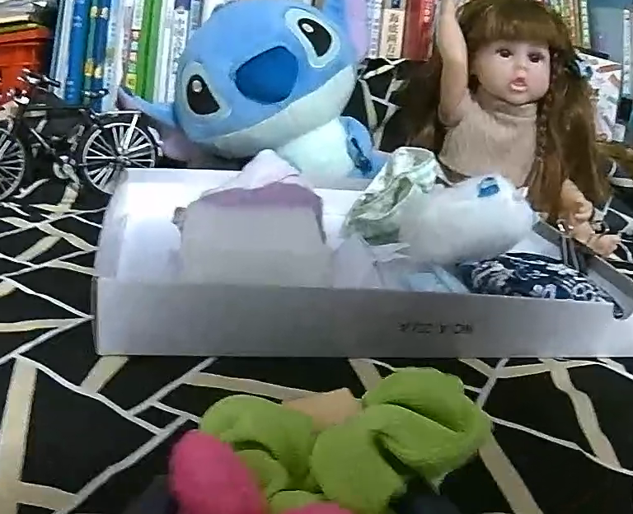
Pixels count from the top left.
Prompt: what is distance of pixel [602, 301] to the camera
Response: 30.0cm

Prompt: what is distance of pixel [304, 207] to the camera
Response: 30.4cm

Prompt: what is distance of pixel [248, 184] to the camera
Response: 40.1cm

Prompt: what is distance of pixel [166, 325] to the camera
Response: 25.2cm

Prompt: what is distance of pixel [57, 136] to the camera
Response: 48.8cm

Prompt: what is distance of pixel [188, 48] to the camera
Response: 46.1cm

